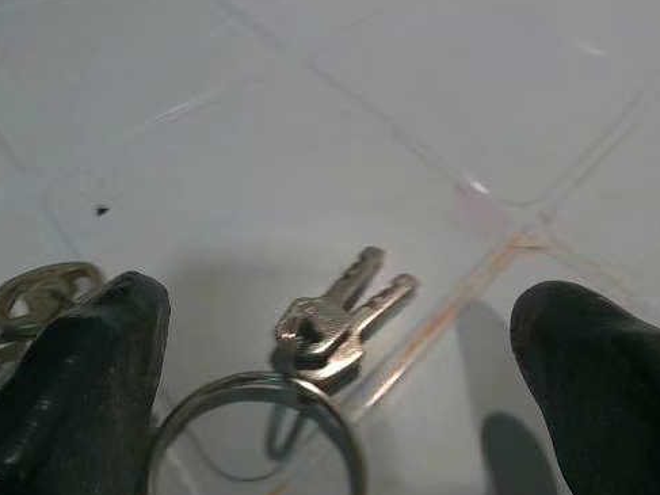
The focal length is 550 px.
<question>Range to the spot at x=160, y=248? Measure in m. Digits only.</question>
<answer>0.14</answer>
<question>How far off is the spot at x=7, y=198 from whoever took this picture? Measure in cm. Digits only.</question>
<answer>15</answer>
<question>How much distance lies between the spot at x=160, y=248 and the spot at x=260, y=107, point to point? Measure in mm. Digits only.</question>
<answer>72</answer>
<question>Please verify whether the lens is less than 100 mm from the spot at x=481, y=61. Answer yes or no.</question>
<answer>No.</answer>
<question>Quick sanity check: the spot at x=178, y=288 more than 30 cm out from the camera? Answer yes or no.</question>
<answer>No.</answer>
